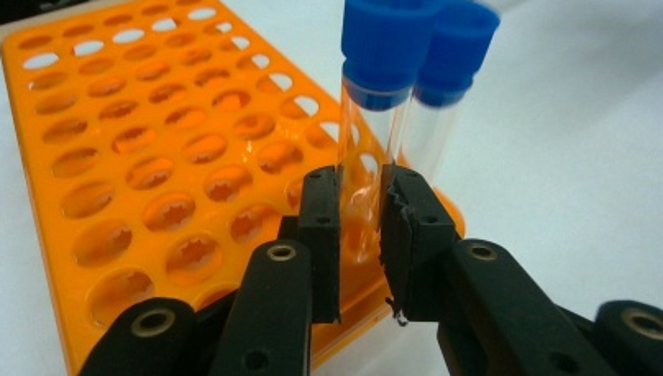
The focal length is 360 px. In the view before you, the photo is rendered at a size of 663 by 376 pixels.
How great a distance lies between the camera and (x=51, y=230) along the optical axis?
4.67 inches

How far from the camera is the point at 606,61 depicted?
0.266 m

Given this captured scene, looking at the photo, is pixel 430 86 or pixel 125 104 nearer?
pixel 430 86

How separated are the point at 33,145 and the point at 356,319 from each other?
149mm

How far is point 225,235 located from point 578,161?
0.198 metres

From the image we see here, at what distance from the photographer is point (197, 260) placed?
4.53 inches

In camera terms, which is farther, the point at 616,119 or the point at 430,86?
the point at 616,119

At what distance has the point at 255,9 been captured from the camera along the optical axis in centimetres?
32.2

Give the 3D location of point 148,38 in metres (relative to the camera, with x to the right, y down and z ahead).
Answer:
(-0.104, -0.085, 0.199)

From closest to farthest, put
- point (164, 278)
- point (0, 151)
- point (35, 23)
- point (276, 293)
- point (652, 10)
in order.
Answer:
point (276, 293) < point (164, 278) < point (0, 151) < point (652, 10) < point (35, 23)

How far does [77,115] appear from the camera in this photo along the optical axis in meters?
0.156

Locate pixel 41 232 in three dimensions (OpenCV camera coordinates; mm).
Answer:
(-99, 15, 119)

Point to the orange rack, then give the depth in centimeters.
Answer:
(143, 153), 14.2 centimeters

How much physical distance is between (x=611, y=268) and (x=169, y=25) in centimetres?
26.8

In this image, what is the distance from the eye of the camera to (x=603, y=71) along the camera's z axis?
0.846ft

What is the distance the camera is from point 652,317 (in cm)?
5.8

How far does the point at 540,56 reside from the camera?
0.887ft

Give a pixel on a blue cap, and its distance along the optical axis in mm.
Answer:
(384,43), 53 mm

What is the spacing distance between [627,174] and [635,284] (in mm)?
70
